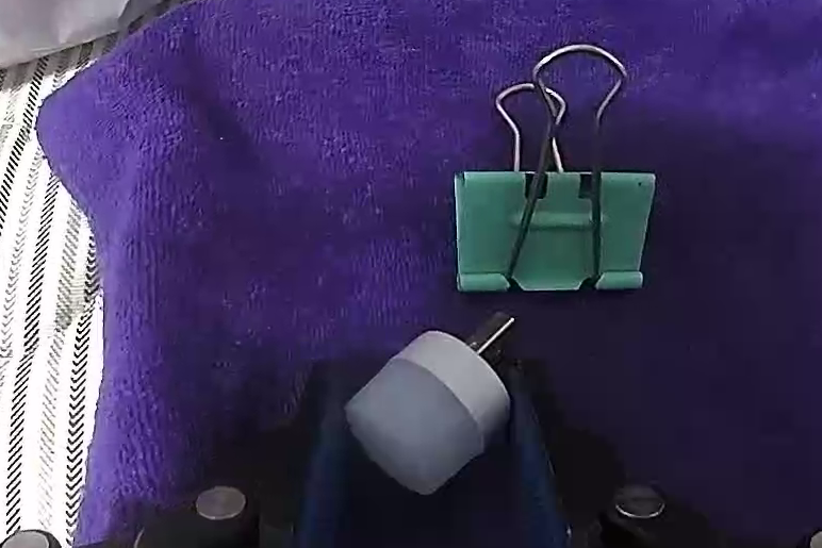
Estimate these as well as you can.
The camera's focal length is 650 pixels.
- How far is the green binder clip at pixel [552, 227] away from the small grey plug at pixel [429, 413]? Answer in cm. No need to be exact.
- About 5 centimeters, straight-line.
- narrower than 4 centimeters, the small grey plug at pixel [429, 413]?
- yes
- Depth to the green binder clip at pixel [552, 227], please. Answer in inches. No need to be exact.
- It's roughly 5 inches from the lens.
